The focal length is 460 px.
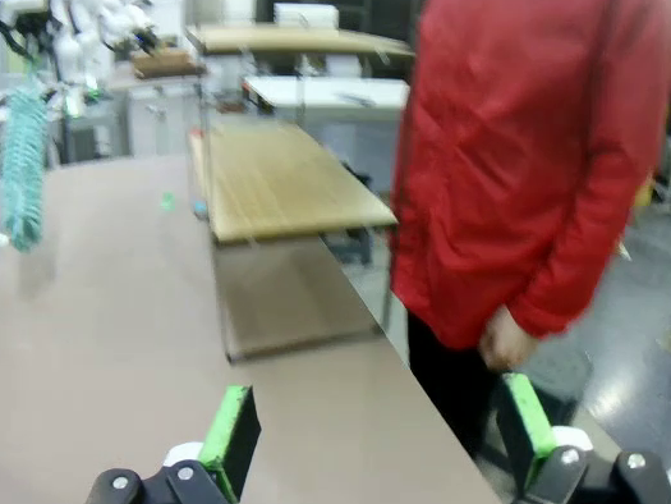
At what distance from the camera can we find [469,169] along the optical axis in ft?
2.03

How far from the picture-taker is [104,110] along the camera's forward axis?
2.24 meters

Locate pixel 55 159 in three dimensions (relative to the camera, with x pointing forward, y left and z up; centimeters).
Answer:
(224.3, 159.3, 52.7)

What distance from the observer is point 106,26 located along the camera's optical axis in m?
2.07

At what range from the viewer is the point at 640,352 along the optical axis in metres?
1.69

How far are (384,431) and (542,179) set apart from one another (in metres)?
0.37

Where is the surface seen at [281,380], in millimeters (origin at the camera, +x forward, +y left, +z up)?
(505, 62, -145)

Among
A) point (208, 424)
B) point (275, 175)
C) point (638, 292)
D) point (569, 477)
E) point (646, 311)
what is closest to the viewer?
point (569, 477)

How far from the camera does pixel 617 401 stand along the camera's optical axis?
144.0cm

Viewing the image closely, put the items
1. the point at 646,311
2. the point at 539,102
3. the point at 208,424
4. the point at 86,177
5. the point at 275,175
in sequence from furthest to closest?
1. the point at 646,311
2. the point at 86,177
3. the point at 275,175
4. the point at 539,102
5. the point at 208,424

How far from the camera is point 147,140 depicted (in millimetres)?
3631

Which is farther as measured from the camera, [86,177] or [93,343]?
[86,177]

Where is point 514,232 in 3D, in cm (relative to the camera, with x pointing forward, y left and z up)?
(59.4, -24.3, 2.8)

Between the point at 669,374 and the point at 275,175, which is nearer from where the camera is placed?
the point at 275,175

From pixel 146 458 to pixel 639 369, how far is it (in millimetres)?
1913

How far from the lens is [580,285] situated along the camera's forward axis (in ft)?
1.73

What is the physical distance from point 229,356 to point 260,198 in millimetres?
189

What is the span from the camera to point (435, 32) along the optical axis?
2.187 ft

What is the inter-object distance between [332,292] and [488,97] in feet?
1.15

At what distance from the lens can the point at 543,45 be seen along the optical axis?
0.49 metres

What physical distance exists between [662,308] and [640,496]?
2539 mm

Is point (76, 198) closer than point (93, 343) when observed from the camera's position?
No

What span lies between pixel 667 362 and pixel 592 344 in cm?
38.9
